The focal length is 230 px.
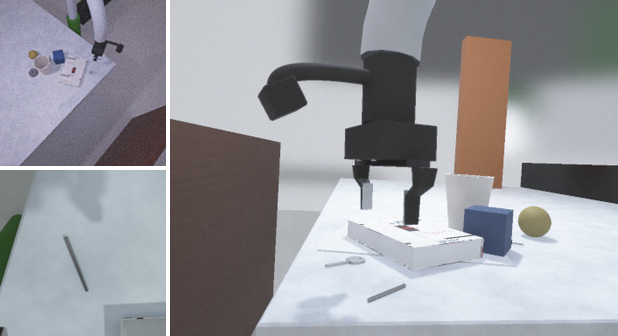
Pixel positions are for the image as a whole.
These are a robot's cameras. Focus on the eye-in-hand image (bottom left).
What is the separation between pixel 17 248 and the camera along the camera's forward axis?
175 mm

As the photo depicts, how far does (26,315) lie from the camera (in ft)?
0.684

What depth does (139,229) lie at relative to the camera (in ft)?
0.555

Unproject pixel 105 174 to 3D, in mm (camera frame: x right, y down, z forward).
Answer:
(15, -50, 150)

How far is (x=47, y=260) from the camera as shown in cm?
18.1

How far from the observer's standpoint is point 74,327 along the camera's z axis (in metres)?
0.216

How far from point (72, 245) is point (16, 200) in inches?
30.97

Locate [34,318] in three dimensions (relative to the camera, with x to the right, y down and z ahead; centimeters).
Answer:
(-4.5, 6.0, 21.0)

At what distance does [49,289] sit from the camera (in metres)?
0.194

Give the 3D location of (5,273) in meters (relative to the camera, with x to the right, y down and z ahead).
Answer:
(-0.064, 0.017, 0.188)

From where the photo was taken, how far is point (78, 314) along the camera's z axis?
0.208m

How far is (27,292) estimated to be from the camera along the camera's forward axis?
19.6 centimetres

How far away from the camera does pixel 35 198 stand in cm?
15.7
